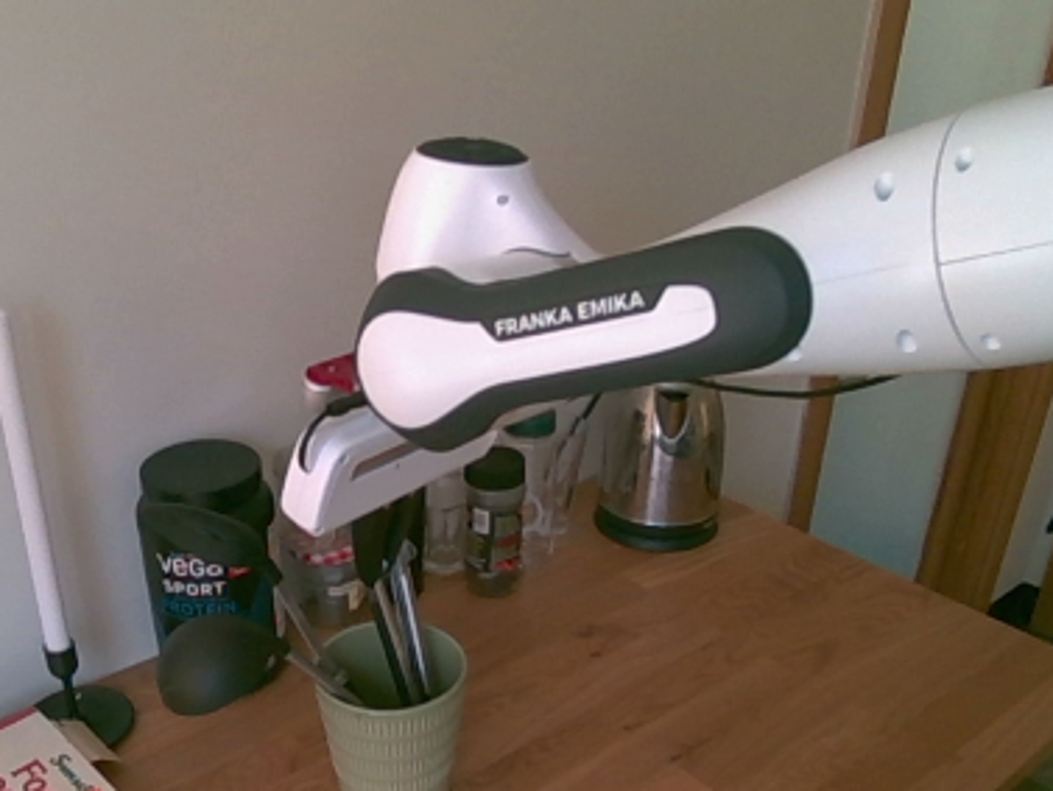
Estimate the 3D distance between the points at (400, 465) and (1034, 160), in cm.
44.8
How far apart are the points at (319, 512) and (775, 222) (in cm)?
36.3
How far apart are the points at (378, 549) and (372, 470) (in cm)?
10.0
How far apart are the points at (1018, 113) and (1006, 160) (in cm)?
2.4
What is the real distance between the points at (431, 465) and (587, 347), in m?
0.301
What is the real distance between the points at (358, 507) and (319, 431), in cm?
7.9
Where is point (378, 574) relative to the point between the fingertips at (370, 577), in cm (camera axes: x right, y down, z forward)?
0.7, -0.3, -1.7
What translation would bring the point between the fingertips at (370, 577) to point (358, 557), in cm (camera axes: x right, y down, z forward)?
-0.8, -1.6, -1.9
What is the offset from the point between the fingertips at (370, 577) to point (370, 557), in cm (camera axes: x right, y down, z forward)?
0.1, -1.6, -3.1
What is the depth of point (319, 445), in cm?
72.2
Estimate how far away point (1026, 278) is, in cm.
42.2
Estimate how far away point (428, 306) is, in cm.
57.5
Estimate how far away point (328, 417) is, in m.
0.712
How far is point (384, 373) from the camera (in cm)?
59.5
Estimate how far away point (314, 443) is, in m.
0.717
